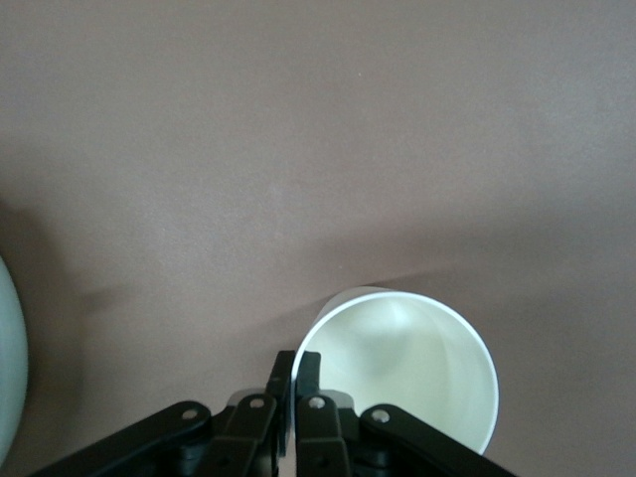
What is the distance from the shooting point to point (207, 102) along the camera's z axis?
0.732ft

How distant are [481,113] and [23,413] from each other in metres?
0.32

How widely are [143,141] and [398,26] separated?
161 mm

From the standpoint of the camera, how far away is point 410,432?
0.10 m

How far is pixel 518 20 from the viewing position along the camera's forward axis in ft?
0.70

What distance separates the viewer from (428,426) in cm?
10.6

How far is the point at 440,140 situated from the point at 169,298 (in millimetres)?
181

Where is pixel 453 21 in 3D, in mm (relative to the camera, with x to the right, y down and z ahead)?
(74, -124, 214)

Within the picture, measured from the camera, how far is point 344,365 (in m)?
0.23

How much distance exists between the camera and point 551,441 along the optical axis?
215 millimetres

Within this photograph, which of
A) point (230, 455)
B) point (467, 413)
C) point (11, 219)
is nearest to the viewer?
point (230, 455)

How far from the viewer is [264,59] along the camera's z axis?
0.724ft

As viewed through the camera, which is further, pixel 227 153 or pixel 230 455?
pixel 227 153

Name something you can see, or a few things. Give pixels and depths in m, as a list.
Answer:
- cup [417,363]: 0.226 m

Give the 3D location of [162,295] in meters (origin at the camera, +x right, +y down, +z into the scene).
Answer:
(-0.093, 0.031, 0.226)

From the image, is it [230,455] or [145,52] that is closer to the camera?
[230,455]

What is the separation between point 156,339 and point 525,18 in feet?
0.91

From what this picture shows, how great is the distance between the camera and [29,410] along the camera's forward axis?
23.1 cm
